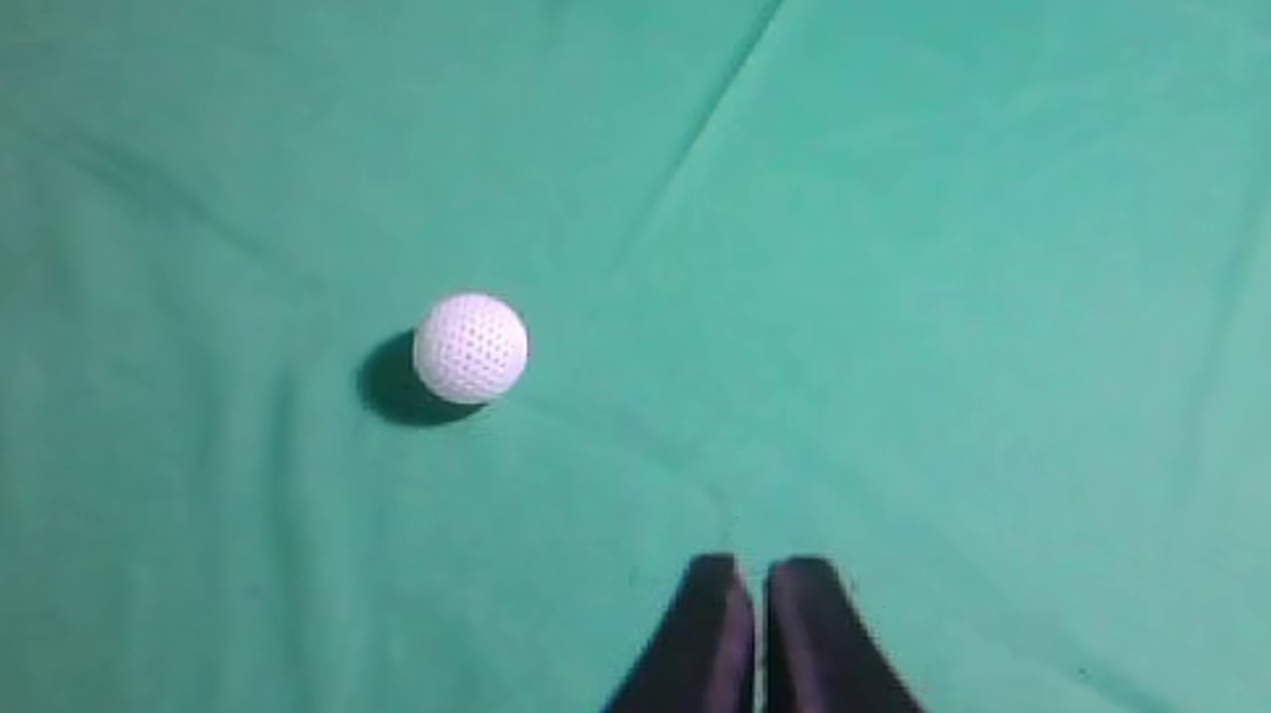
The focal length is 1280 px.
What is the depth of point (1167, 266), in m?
0.540
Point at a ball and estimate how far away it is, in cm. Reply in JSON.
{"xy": [473, 339], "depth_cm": 45.8}
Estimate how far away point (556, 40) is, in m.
0.569
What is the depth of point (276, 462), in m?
0.471
